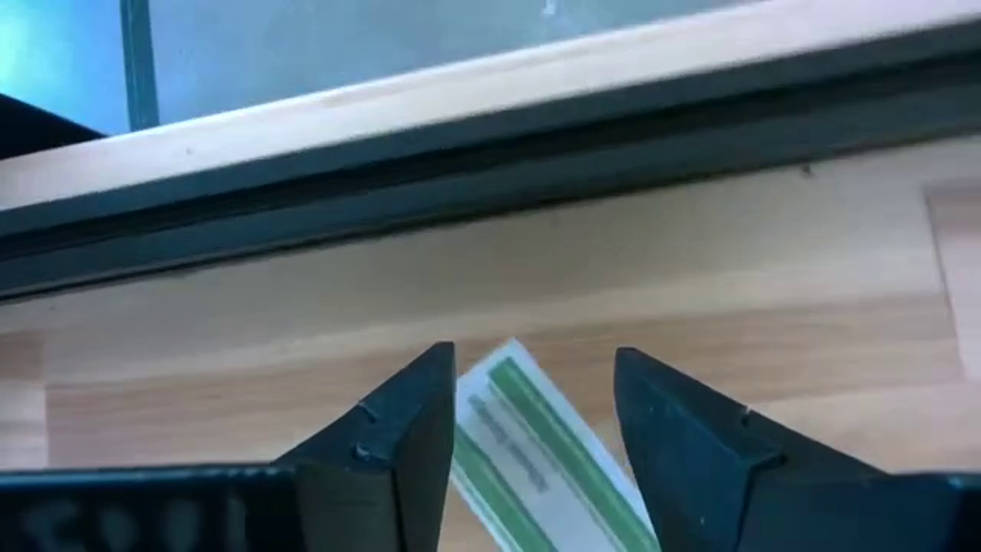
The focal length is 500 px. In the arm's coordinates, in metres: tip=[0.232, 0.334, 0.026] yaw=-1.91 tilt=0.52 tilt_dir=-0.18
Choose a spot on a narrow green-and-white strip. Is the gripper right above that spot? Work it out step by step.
Narrow green-and-white strip: at (528, 451)
Spot straight below the gripper: (541, 366)
Error right in the image ≈ -0.003 m
Error up in the image ≈ -0.020 m
Image right, in the arm's axes = (cos(yaw), sin(yaw)) = (cos(-1.91), sin(-1.91)) = (-0.333, -0.943)
Image up, in the arm's axes = (-sin(yaw), cos(yaw)) = (0.943, -0.333)
Move = error right * image right + error up * image up = -0.003 * (-0.333, -0.943) + (-0.020) * (0.943, -0.333) = (-0.018, 0.009) m
New position = tip + move = (0.232, 0.334) + (-0.018, 0.009) = (0.214, 0.343) m
Length of the move = sqrt((-0.018)^2 + 0.009^2) = 0.02012 m
Lined up (within 0.02 m)? 0.02012 >= 0.02, so no
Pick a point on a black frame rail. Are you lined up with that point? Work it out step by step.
Black frame rail: at (491, 146)
Spot straight below the gripper: (541, 366)
Error right in the image ≈ -0.009 m
Error up in the image ≈ 0.048 m
Image right, in the arm's axes = (cos(yaw), sin(yaw)) = (cos(-1.91), sin(-1.91)) = (-0.333, -0.943)
Image up, in the arm's axes = (-sin(yaw), cos(yaw)) = (0.943, -0.333)
Move = error right * image right + error up * image up = -0.009 * (-0.333, -0.943) + 0.048 * (0.943, -0.333) = (0.048, -0.007) m
New position = tip + move = (0.232, 0.334) + (0.048, -0.007) = (0.280, 0.327) m
Length of the move = sqrt(0.048^2 + (-0.007)^2) = 0.049 m
Lined up (within 0.02 m)? 0.049 >= 0.02, so no
